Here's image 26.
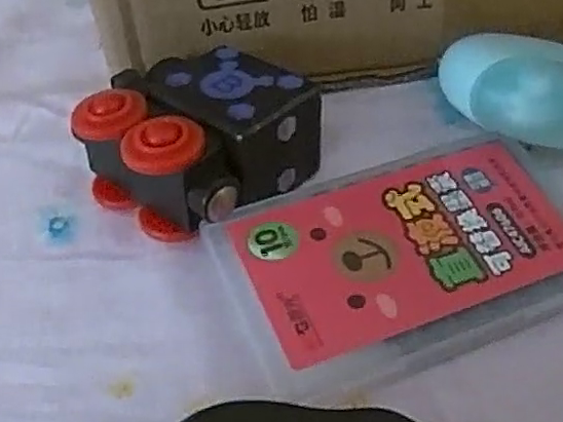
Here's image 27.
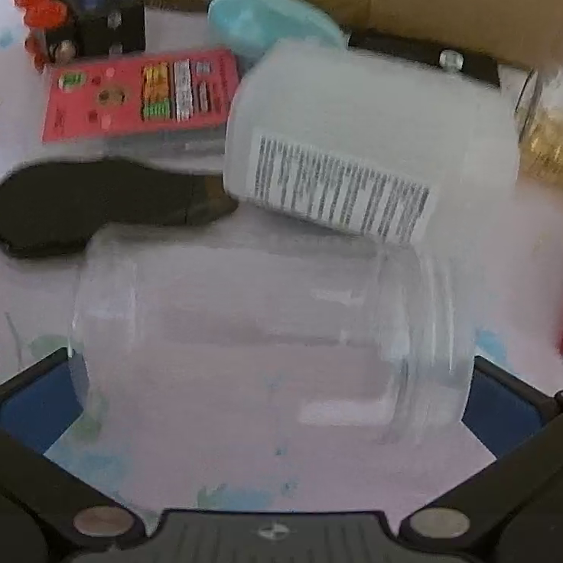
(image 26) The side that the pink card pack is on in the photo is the right.
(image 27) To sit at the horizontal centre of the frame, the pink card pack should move right.
